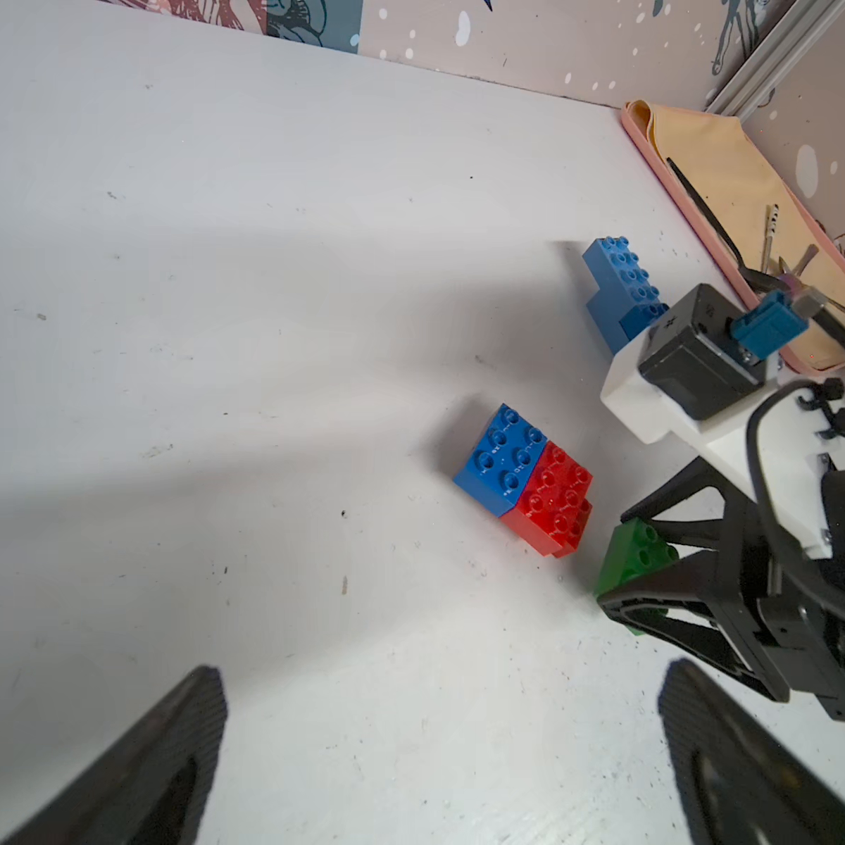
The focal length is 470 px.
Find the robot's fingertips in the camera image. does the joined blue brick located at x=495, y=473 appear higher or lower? higher
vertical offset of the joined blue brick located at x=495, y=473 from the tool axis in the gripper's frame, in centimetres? 5.2cm down
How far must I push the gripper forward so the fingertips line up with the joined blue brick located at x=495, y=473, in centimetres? 14.8cm
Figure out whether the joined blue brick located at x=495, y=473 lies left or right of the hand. right
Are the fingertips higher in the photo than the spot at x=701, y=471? no
